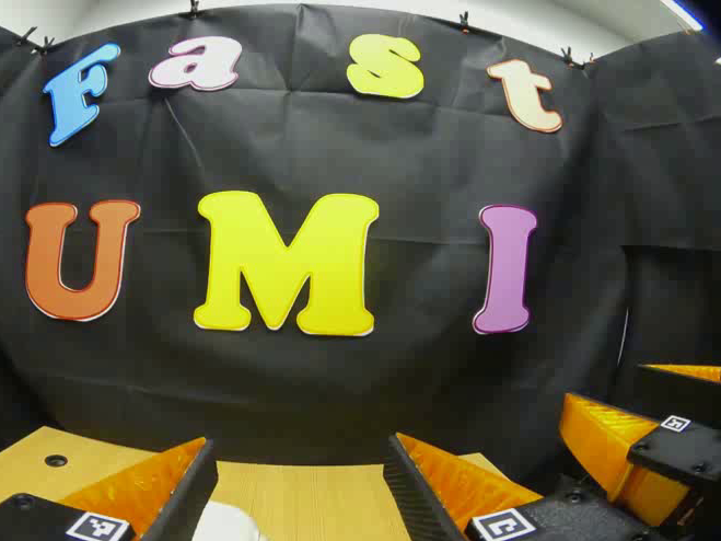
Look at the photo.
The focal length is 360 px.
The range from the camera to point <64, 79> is 51 cm.
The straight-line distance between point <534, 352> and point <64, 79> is 141 cm.
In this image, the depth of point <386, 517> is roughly 45 cm.
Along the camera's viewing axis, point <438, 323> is 66 cm out.
